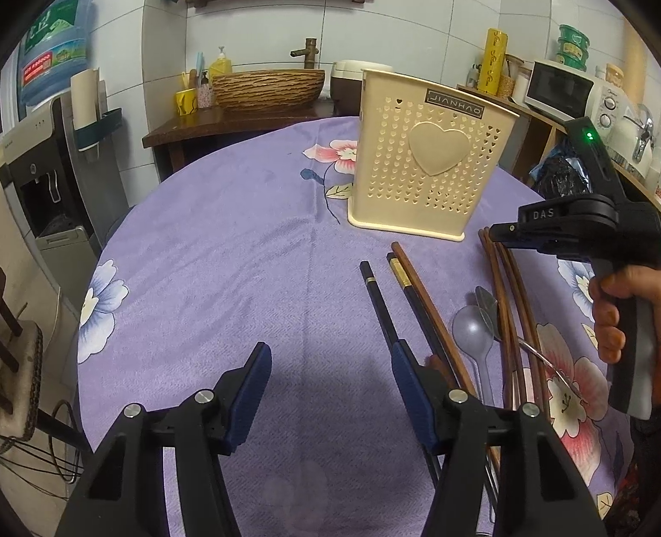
1. How far from the camera would you say the wicker basin at x=267, y=89 is? Give it in centimetres. A rough figure will do. Spell it out.
sixty centimetres
2. The grey plastic spoon at x=471, y=329 and the cream perforated utensil holder at x=429, y=163: which of them is farther from the lens?
the cream perforated utensil holder
3. Depth to the purple flowered tablecloth at x=229, y=265, please. Give it in centimetres. A rough figure will do. Spell it out.
twenty-one centimetres
4. Could you estimate how far the metal spoon at x=488, y=303 is from the camera? Give it in centimetres. A rough figure will do. Spell it out.
nineteen centimetres
5. Depth of point x=245, y=391 from the viewer? Give it in centimetres. A rough figure will do. Spell it out.
eight centimetres
6. Estimate the camera's range to point x=134, y=209. Give it in centimetres. A rough figure will do. Spell it out.
twenty-seven centimetres
